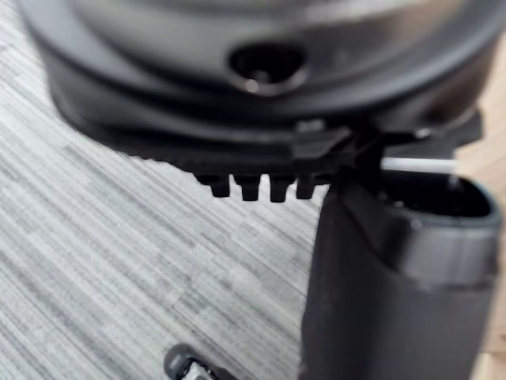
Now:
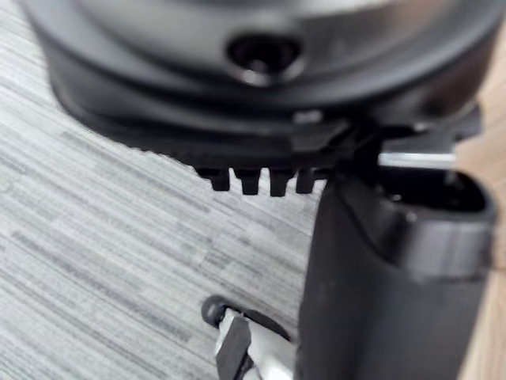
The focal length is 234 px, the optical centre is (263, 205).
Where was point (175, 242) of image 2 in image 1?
[151, 275]
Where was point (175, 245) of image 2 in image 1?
[151, 278]
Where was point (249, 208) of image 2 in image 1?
[236, 248]
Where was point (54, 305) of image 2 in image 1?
[7, 326]
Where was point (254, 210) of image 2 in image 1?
[241, 251]
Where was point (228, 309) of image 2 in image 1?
[193, 364]
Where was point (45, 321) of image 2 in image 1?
out of view
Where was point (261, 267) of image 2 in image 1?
[239, 317]
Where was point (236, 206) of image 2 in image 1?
[223, 244]
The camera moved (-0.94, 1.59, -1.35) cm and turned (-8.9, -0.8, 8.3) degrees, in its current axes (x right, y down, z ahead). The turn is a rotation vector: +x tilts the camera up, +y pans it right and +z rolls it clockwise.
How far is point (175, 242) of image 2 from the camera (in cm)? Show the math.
Same point in image 1: (151, 275)
Lens distortion: small
Without the rotation = (151, 275) rotated by (8.9, 0.8, -8.3) degrees = (167, 251)
Parallax in y = 251 - 242 = 9 px, too small to triangulate
Estimated depth ≈ 51.6 cm
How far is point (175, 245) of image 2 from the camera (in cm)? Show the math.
Same point in image 1: (151, 278)
Lens distortion: small
Without the rotation = (151, 278) rotated by (8.9, 0.8, -8.3) degrees = (168, 254)
Parallax in y = 254 - 245 = 9 px, too small to triangulate
Estimated depth ≈ 51.4 cm
